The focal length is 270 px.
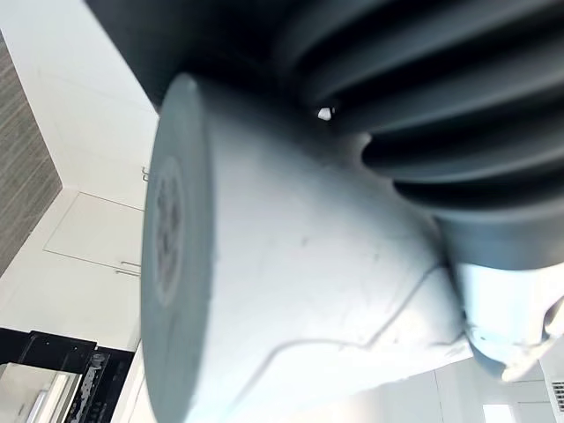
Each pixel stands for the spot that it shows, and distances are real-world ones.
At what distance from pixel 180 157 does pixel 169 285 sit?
0.103 ft

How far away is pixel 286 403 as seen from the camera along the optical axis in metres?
0.06

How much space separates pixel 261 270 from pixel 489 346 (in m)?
0.08

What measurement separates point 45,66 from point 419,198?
158.2 cm

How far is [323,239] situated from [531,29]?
5.0cm

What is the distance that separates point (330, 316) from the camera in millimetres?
61

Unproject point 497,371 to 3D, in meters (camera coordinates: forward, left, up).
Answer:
(0.086, -0.066, -0.048)

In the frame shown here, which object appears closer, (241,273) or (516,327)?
(241,273)

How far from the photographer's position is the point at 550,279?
0.208 feet

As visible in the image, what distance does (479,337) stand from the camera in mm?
82

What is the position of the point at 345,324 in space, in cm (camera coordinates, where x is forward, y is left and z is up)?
(6.3, -1.3, -2.4)

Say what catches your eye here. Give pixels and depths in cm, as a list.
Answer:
- cup (291, 291): 5.7 cm

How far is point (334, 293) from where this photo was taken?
0.06 metres

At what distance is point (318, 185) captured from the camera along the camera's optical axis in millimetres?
61

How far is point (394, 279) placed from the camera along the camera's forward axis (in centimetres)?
6.9

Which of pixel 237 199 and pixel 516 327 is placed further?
pixel 516 327

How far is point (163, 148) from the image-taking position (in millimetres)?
73
